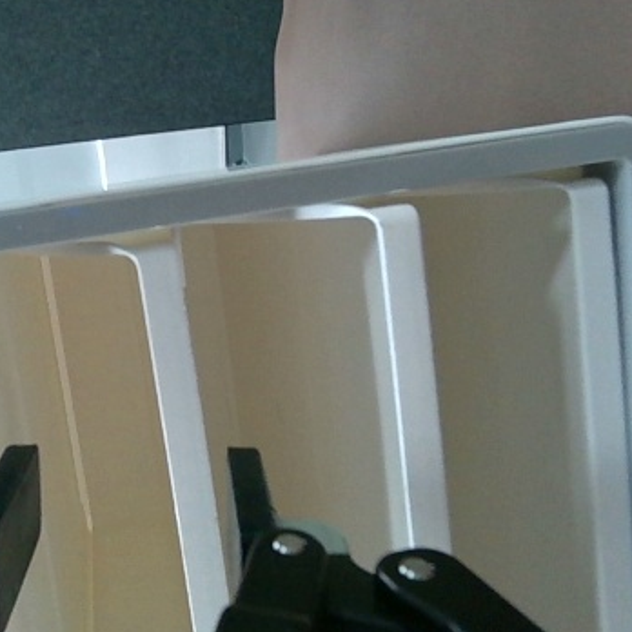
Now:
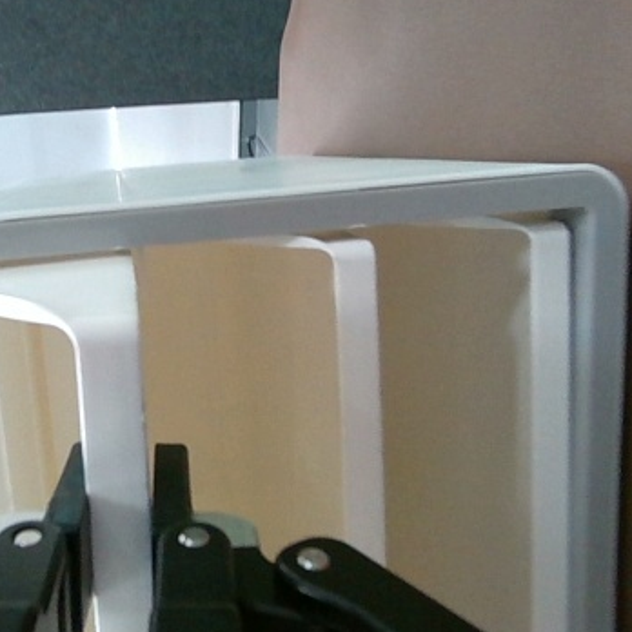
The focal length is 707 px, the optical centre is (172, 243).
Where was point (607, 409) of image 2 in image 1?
out of view
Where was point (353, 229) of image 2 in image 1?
[394, 195]
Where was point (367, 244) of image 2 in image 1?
[410, 208]
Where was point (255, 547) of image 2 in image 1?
on the gripper
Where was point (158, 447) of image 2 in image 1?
moved
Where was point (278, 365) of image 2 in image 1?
[314, 354]
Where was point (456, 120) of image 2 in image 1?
[469, 101]
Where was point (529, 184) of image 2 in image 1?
[566, 140]
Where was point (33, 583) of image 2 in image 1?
on the gripper
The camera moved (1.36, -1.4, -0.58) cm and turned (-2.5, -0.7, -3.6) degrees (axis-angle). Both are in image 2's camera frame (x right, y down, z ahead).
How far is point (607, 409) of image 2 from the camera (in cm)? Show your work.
Same point in image 1: out of view, so can't triangulate
Depth ≈ 22.1 cm
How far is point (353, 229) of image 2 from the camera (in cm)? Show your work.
Same point in image 1: (394, 195)
Lens distortion: small
Without the rotation = (394, 195) rotated by (2.5, 0.7, 3.6) degrees = (408, 178)
Shift in x = 408 − 353 = 55 px
Pixels from centre = 408 − 172 = 236 px
Depth = (focal length × move right − pixels from centre × move ahead) ÷ shift = (707 × 1.36 − 236 × (-0.58)) ÷ 55 = (961.52 − (-136.88)) ÷ 55 = 1098.4 ÷ 55 = 20.0 cm
